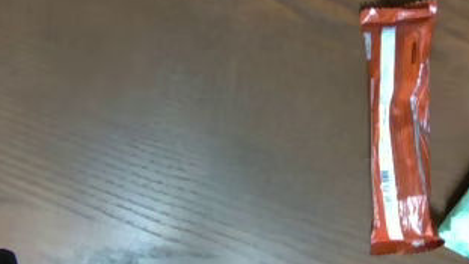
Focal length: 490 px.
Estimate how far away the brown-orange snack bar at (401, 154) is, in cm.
35.8
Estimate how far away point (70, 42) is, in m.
0.349
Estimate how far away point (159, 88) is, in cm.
35.4
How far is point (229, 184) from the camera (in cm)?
36.1
